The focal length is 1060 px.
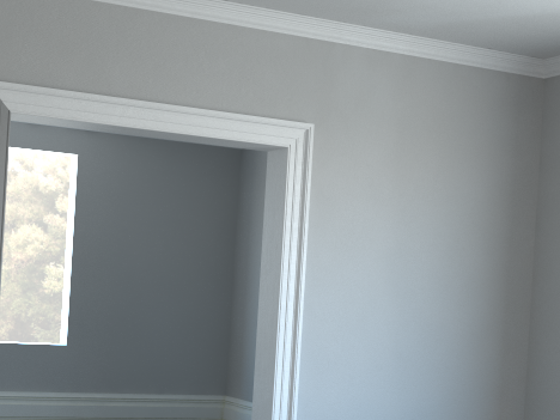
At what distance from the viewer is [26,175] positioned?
11.3 meters

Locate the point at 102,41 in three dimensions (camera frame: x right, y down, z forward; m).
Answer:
(-0.85, -0.81, 5.12)

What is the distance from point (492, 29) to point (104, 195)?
454cm

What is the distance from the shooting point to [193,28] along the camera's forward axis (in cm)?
535

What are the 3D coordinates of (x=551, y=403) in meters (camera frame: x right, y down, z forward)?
(1.52, 1.09, 6.04)

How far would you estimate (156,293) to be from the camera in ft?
31.1

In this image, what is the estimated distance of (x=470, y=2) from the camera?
17.1ft

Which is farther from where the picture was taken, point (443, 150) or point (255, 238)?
point (255, 238)

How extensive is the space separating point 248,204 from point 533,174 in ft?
12.5

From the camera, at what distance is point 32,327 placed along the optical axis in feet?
37.0

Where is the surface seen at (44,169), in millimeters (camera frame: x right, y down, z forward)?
(-2554, -445, 11444)

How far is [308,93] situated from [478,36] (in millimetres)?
975

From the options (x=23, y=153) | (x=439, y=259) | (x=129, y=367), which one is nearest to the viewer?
(x=439, y=259)

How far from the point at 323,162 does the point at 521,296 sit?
1502mm

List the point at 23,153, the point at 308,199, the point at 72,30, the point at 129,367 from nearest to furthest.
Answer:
the point at 72,30
the point at 308,199
the point at 129,367
the point at 23,153

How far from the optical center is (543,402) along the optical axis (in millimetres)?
6095

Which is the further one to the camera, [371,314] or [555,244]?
[555,244]

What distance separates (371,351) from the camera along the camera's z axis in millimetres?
5756

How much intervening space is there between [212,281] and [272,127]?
4.41 meters

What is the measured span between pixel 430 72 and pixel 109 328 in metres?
4.37

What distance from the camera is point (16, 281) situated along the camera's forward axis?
1122 cm

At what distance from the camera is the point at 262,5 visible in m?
5.40

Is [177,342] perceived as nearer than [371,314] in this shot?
No
